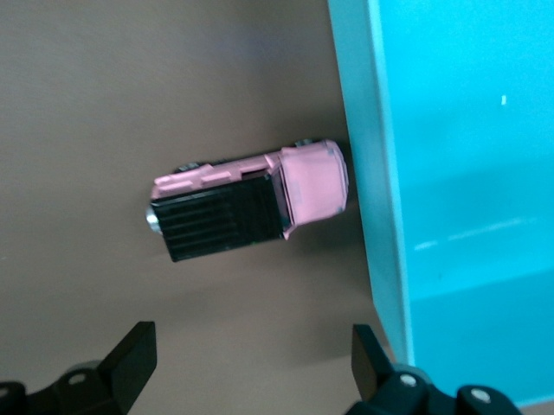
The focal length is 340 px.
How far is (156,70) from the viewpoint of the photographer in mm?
209

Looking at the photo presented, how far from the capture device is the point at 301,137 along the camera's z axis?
0.760 ft

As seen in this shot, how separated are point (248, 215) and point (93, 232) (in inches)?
4.84

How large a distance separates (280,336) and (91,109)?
0.740ft

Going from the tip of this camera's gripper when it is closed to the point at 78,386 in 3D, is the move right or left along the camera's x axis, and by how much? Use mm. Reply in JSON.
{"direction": "left", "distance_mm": 51}

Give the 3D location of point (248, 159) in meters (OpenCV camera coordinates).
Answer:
(-0.021, -0.034, 0.228)

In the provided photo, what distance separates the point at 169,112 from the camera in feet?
0.715

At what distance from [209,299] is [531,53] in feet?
0.952

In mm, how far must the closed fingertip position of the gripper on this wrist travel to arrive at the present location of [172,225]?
83

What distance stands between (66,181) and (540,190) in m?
0.350

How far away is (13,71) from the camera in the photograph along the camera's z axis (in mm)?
202

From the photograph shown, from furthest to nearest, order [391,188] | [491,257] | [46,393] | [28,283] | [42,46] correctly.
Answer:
[491,257] → [28,283] → [42,46] → [391,188] → [46,393]

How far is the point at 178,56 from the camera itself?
0.679ft

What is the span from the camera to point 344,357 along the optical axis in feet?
0.994

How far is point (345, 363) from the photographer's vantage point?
30.5 centimetres

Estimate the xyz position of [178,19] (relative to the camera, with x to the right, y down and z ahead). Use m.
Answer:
(-0.060, -0.114, 0.200)

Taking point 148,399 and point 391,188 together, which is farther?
point 148,399

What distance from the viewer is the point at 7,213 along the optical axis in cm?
23.3

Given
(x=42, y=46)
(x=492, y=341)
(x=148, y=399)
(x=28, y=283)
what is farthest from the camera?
(x=148, y=399)

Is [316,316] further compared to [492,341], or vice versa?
[316,316]

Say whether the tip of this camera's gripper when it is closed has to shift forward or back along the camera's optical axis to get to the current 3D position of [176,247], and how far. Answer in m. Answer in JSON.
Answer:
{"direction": "forward", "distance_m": 0.044}

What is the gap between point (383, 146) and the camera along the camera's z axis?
13.8cm

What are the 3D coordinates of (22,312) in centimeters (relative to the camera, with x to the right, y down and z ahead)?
(-20.1, 8.2, 26.1)

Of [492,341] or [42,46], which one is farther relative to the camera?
[492,341]

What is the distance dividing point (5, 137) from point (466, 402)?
0.915ft

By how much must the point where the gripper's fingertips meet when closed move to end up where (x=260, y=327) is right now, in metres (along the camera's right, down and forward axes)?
(-0.005, 0.041, 0.120)

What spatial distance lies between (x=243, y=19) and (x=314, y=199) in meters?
0.119
